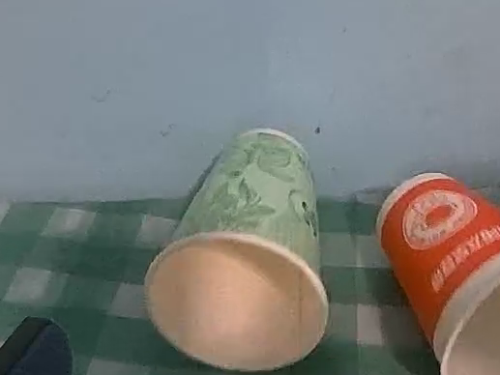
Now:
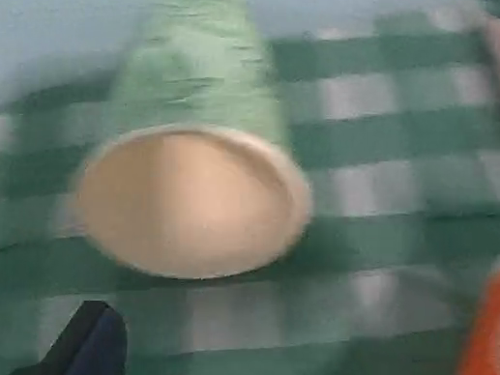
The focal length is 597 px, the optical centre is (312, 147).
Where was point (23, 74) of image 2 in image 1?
[116, 183]
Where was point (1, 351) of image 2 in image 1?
out of view
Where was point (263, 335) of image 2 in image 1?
out of view
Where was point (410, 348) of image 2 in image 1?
out of view
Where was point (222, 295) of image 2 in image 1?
out of view
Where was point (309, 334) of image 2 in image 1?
out of view
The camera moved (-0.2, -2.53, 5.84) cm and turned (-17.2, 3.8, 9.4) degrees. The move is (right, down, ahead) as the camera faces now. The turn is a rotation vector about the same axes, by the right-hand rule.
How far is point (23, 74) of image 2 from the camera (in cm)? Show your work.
Match in image 1: (116, 183)
Lens distortion: too large to triangulate
Estimated depth ≈ 33.2 cm
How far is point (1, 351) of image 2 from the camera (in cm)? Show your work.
Match in image 1: out of view, so can't triangulate
Estimated depth ≈ 22.9 cm
